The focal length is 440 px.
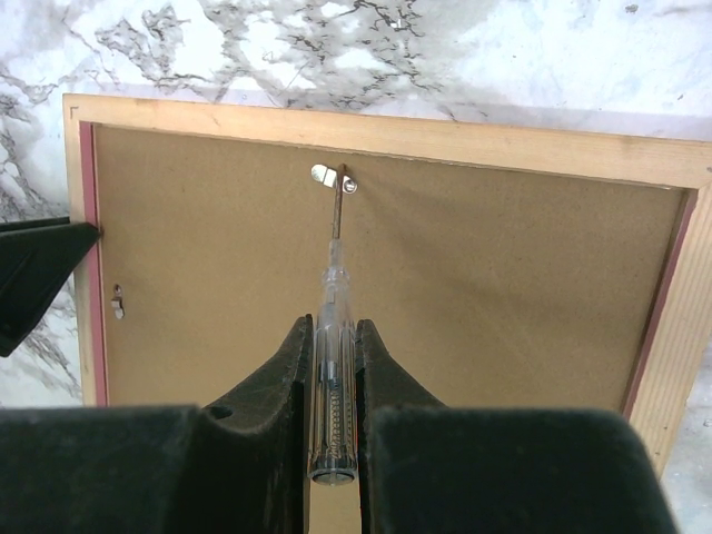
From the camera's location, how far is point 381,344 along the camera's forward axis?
117 millimetres

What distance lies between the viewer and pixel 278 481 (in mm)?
60

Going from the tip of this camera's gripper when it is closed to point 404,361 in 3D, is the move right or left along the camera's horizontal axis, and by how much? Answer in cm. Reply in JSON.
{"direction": "right", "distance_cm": 2.7}

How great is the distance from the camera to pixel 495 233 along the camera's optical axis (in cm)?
18.0

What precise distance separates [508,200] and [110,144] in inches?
9.14

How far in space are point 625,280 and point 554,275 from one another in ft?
0.082

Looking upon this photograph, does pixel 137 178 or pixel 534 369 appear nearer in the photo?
pixel 534 369

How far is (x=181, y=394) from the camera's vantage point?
28.2cm

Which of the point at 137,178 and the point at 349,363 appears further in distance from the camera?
the point at 137,178

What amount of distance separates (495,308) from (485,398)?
43 mm

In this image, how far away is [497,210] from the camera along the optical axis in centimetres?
17.8

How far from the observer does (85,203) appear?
0.272 m

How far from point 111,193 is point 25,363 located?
21.4 centimetres

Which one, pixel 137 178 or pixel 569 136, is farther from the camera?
pixel 137 178

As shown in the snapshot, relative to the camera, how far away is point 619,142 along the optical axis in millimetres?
148

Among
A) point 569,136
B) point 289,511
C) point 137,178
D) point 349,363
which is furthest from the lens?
point 137,178

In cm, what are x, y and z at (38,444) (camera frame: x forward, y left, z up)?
(3.3, 2.4, -1.3)

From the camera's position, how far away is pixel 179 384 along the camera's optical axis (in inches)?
11.06

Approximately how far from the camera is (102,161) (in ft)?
0.873

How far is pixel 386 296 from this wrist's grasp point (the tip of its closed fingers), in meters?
0.060

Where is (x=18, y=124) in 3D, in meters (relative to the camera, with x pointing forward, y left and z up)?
(0.312, 0.247, 0.106)

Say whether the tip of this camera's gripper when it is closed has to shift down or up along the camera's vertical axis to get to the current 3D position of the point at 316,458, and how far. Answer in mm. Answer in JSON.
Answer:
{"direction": "down", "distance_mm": 22}

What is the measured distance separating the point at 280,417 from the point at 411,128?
138 mm

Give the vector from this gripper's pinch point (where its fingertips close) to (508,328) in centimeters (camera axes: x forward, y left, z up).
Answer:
(3.6, -6.9, -0.5)

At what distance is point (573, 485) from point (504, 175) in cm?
15.9

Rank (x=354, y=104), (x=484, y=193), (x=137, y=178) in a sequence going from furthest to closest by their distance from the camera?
(x=137, y=178), (x=354, y=104), (x=484, y=193)

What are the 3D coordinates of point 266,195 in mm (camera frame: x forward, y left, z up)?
(223, 47, 38)
